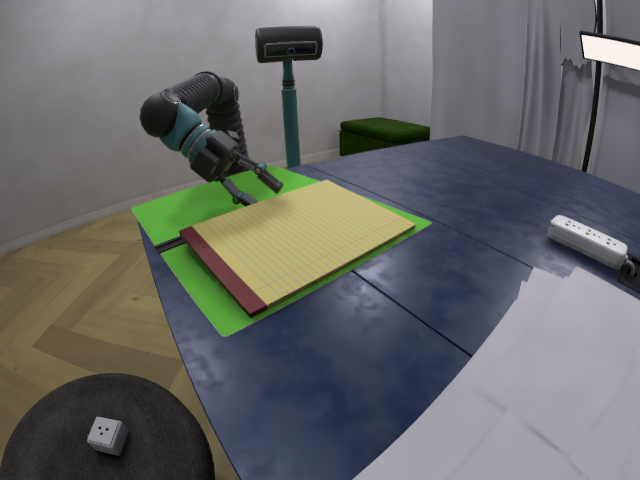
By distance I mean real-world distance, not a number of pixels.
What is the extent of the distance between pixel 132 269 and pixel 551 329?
2049mm

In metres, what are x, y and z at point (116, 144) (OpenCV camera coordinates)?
(-1.721, -0.807, 2.375)

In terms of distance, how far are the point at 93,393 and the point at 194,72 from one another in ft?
8.93

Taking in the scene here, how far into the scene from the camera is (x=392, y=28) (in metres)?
3.23

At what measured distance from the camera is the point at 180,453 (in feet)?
1.51

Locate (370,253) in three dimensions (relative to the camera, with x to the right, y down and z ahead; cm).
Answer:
(6.9, 1.8, 44.9)

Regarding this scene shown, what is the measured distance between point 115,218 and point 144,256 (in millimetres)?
904

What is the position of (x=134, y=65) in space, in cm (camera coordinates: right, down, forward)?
(-152.9, -143.8, 218.9)

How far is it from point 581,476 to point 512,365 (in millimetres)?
128

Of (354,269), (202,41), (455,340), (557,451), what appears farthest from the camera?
(202,41)

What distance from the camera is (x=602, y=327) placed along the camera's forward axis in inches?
10.97

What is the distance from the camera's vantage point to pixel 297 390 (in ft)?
0.87

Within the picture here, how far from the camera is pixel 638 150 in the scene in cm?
66.7

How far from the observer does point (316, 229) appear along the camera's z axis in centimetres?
48.2

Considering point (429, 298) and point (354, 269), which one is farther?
point (354, 269)

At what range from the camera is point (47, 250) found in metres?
2.05

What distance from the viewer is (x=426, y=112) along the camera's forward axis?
3.32 m

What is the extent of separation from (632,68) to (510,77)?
18.48 inches

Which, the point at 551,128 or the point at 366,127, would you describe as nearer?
the point at 551,128

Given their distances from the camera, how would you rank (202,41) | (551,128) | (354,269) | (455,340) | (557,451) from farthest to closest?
1. (202,41)
2. (551,128)
3. (354,269)
4. (455,340)
5. (557,451)

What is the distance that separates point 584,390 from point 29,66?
327.5 centimetres

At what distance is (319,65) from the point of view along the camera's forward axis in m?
3.15

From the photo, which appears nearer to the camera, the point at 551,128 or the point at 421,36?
the point at 551,128
